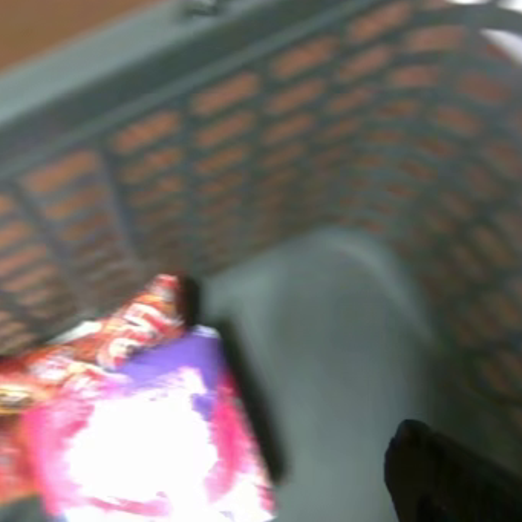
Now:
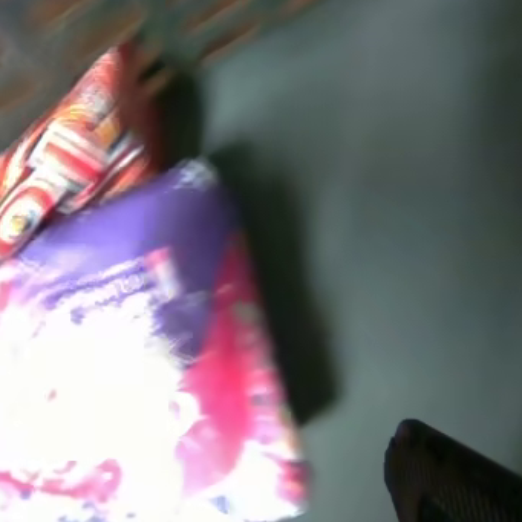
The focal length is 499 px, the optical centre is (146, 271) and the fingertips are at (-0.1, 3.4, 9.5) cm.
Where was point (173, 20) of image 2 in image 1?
[194, 262]
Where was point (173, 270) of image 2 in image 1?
[198, 378]
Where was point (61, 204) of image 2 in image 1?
[146, 343]
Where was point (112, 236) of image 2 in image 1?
[168, 361]
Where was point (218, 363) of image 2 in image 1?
[225, 429]
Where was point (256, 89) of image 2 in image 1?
[229, 293]
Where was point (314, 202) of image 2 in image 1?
[262, 349]
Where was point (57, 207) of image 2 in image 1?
[144, 344]
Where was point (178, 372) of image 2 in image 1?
[205, 432]
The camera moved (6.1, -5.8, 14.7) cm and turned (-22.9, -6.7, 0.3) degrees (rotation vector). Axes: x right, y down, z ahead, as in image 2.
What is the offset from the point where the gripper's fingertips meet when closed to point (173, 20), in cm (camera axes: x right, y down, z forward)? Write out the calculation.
Same point in image 1: (194, 262)
Lens distortion: small
With the camera's turn undone = (194, 262) rotated by (22.9, 6.7, -0.3) degrees = (262, 46)
Shift in x = 262 - 173 = 89 px
Pixels from centre = 262 - 146 = 116 px
Depth = (focal length * move right - pixels from centre * move ahead) / shift = (499 * 6.1 - 116 * 14.7) / 89 = (3043.9 - 1705.2) / 89 = 1338.7 / 89 = 15.0 cm
Right of the camera = (x - centre x) * depth / focal length = (173 - 146) * 15.0 / 499 = 0.8 cm
Down from the camera = (y - centre y) * depth / focal length = (20 - 271) * 15.0 / 499 = -7.5 cm
From the fingertips = (right, down, depth) - fingertips = (0.8, -7.5, 15.0) - (-0.1, 3.4, 9.5) = (0.9, -10.9, 5.5) cm
If I closed now, would that point be between the fingertips? no
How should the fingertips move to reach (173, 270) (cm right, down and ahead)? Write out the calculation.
Same point in image 1: (198, 378)
Lens distortion: small
With the camera's turn undone = (198, 378) rotated by (22.9, 6.7, -0.3) degrees = (258, 175)
Shift in y = 175 - 270 = -95 px
Pixels from centre = 175 - 271 = -96 px
Depth = (focal length * move down - pixels from centre * move ahead) / shift = (499 * (-5.8) - (-96) * 14.7) / (-95) = (-2894.2 - (-1411.2)) / (-95) = -1483 / (-95) = 15.6 cm
Right of the camera = (x - centre x) * depth / focal length = (173 - 146) * 15.6 / 499 = 0.8 cm
Down from the camera = (y - centre y) * depth / focal length = (270 - 271) * 15.6 / 499 = 0.0 cm
From the fingertips = (right, down, depth) - fingertips = (0.8, 0.0, 15.6) - (-0.1, 3.4, 9.5) = (0.9, -3.4, 6.1) cm
If I closed now, would that point be between the fingertips? no
